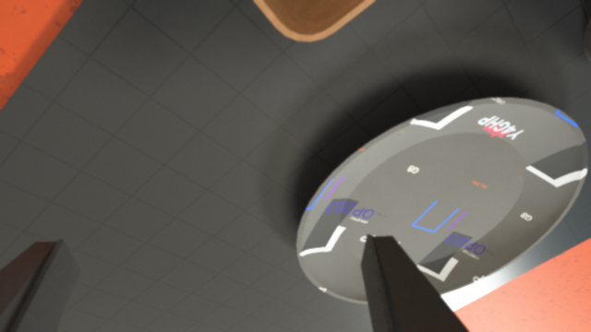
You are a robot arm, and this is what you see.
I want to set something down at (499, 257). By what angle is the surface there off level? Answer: About 29°.
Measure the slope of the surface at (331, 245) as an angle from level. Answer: About 22°.
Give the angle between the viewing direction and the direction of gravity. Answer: About 42°.
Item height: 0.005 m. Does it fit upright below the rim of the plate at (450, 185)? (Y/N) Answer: Y.
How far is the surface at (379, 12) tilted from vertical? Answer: About 90°.
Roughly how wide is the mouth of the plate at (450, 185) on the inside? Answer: About 0.147 m.
